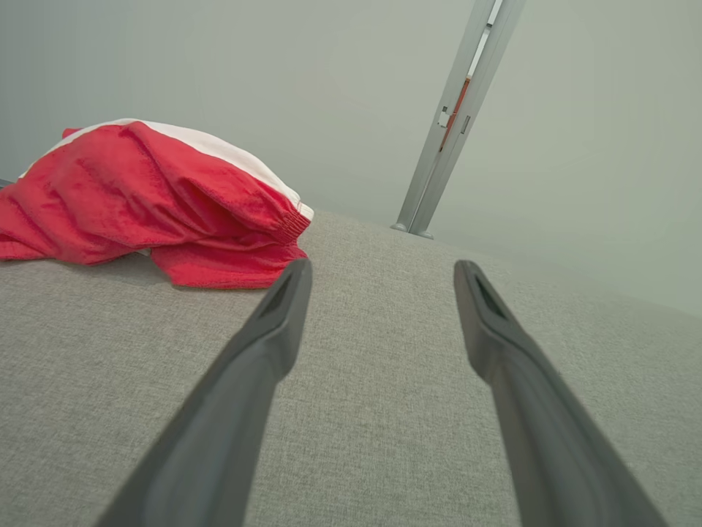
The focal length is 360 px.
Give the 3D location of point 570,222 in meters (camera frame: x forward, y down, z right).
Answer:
(0.763, -0.092, 0.488)

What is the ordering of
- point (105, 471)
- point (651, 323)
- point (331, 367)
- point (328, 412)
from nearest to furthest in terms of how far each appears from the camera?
point (105, 471) → point (328, 412) → point (331, 367) → point (651, 323)

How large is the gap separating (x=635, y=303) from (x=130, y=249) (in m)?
0.633

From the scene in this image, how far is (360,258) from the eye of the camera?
1.246 feet

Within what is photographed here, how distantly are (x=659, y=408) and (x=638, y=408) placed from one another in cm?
3.0

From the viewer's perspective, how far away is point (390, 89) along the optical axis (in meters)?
0.656

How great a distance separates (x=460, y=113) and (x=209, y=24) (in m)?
0.482

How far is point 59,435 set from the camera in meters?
0.187

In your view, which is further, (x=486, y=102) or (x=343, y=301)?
(x=486, y=102)

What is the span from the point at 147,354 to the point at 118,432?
0.167 feet

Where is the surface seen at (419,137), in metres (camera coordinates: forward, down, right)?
(0.698, -0.251, 0.136)

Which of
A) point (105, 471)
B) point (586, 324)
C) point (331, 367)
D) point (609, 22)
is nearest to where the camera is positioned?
point (105, 471)

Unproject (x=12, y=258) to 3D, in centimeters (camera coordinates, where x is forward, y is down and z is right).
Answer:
(27.2, -0.4, -25.4)

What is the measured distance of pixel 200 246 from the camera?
0.951ft

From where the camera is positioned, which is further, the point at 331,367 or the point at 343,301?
the point at 343,301

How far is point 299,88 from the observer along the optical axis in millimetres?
668

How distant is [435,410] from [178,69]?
2.410ft

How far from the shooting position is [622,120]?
25.34 inches

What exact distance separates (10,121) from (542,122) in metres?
1.089

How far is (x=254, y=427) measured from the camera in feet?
0.228

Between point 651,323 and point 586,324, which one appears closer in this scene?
point 586,324

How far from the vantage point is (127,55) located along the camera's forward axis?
2.168ft

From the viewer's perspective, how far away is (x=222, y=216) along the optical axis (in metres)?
0.275
